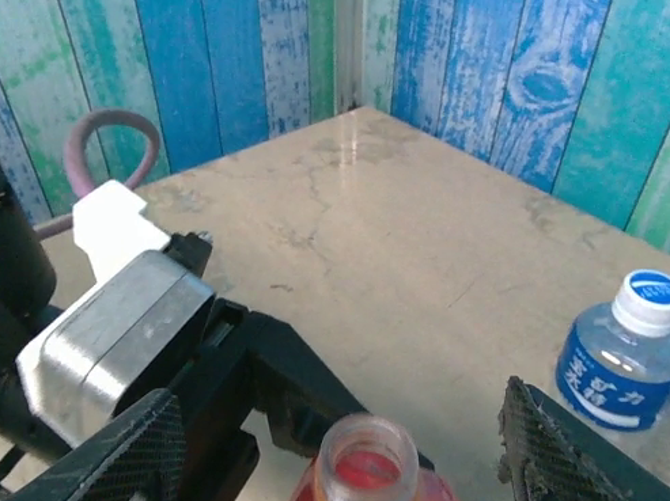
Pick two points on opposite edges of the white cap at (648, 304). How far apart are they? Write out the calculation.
Real size ≈ 3.6 cm
Endpoints: (635, 333), (663, 273)
Size in the image = √((663 - 635)² + (333 - 273)²) = 66 px
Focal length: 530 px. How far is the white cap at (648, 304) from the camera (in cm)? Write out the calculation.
Depth = focal length · real size / size in the image = 530 · 3.6 / 66 = 28.9 cm
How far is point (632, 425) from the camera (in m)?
0.300
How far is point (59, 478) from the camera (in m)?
0.063
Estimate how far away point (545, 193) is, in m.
0.632
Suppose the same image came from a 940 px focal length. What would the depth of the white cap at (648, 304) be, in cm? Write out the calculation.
Depth = focal length · real size / size in the image = 940 · 3.6 / 66 = 51.3 cm
